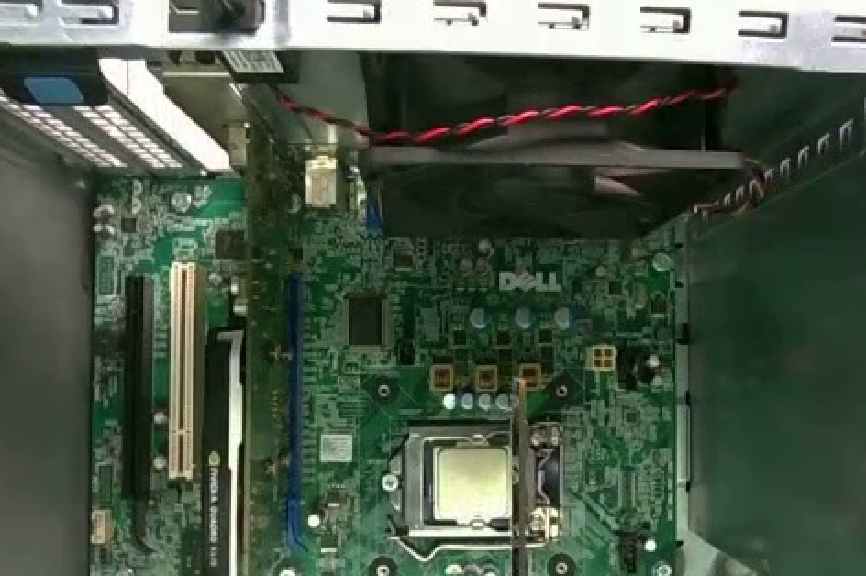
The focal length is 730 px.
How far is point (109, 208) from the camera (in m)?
0.30
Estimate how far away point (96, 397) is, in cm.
29.7
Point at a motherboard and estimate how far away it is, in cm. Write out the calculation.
Position in the image: (334, 400)
Edge pixels: (94, 456), (674, 462)
Size in pixels = √((674 - 94)² + (462 - 456)²) = 580 px
True size ≈ 24.2 cm
Distance = focal length · true size / size in pixels = 730 · 24.2 / 580 = 30.5 cm
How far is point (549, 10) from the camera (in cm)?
15.3
